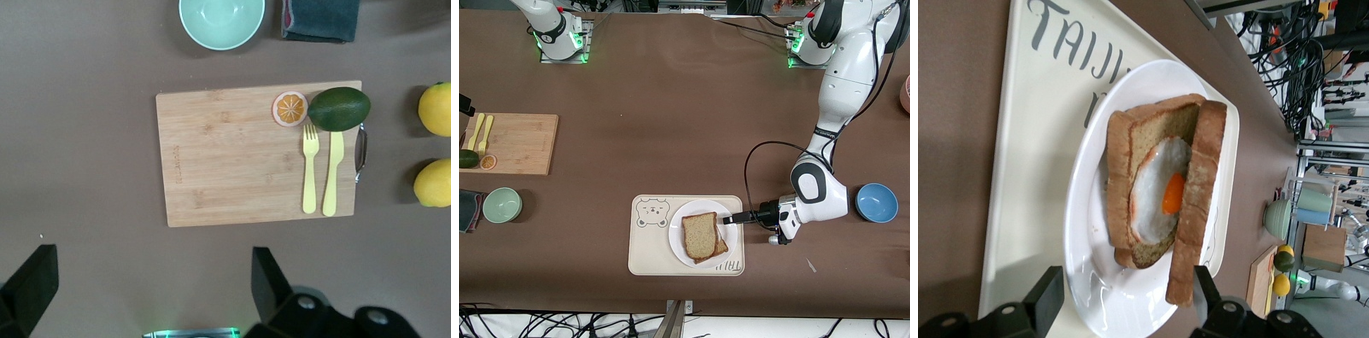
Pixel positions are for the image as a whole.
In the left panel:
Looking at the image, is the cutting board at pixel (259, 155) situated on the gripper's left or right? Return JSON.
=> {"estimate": "right"}
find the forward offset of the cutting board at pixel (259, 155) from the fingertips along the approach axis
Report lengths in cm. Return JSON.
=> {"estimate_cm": 39.0}
